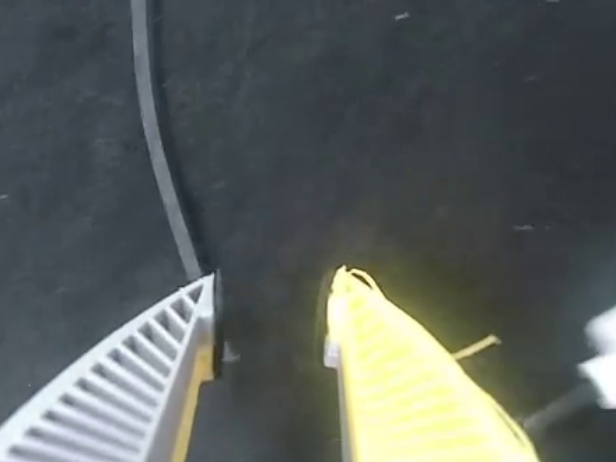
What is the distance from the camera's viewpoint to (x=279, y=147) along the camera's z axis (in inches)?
6.85

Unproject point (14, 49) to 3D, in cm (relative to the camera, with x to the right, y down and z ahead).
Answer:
(-8.3, -5.1, 17.6)

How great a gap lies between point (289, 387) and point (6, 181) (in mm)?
93

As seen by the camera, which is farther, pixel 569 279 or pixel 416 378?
pixel 569 279

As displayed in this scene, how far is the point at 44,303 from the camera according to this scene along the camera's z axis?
16.4 cm

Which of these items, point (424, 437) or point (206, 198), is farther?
point (206, 198)

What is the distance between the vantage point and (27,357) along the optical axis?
0.162 m

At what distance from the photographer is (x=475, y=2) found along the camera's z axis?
0.606 feet

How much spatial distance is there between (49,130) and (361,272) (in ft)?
0.307

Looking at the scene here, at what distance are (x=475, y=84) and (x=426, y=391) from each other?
112 millimetres

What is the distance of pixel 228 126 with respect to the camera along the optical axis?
17.4 centimetres

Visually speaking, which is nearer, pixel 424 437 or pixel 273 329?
pixel 424 437

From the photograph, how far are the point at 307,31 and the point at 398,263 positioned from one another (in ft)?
0.233

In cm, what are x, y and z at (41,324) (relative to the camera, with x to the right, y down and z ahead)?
(-6.9, 2.4, 16.3)

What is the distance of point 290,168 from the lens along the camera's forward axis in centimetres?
17.3

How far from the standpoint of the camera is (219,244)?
169 millimetres

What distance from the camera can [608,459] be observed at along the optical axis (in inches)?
6.39
